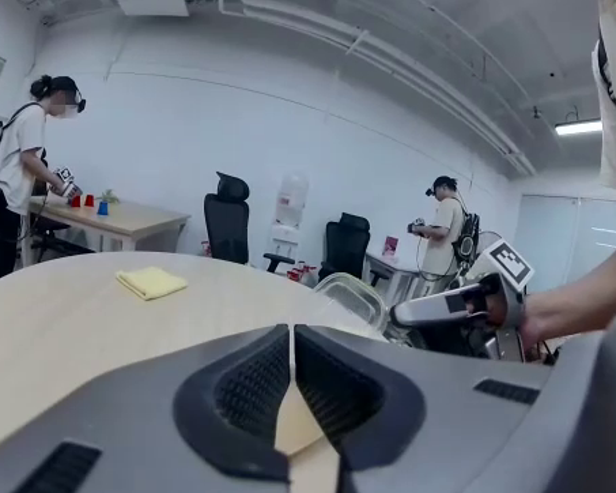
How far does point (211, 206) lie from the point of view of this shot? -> About 3.5ft.
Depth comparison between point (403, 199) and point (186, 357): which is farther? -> Point (403, 199).
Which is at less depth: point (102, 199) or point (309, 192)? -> Point (102, 199).
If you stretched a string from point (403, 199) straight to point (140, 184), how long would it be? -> About 9.5ft.
